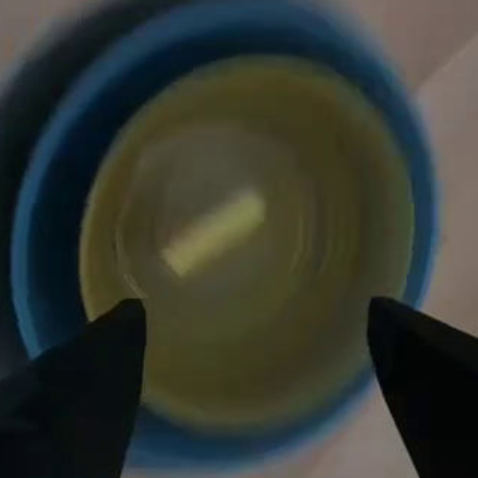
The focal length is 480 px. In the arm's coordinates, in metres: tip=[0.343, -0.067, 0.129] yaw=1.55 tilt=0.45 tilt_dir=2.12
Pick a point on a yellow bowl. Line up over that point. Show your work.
Yellow bowl: at (248, 227)
Going straight down, the gripper lands at: (158, 259)
Gap right in the image ≈ 0.037 m
Gap up in the image ≈ 0.013 m
Image right, in the arm's axes = (cos(yaw), sin(yaw)) = (cos(1.55), sin(1.55)) = (0.021, 1.000)
Image up, in the arm's axes = (-sin(yaw), cos(yaw)) = (-1.000, 0.021)
Move = gap right · image right + gap up · image up = 0.037 · (0.021, 1.000) + 0.013 · (-1.000, 0.021) = (-0.012, 0.037) m
Goal = tip + move = (0.343, -0.067) + (-0.012, 0.037) = (0.331, -0.030) m
Length of the move = √((-0.012)² + 0.037²) = 0.039 m
Lined up before moving (within 0.02 m)? 0.039 ≥ 0.02, so no
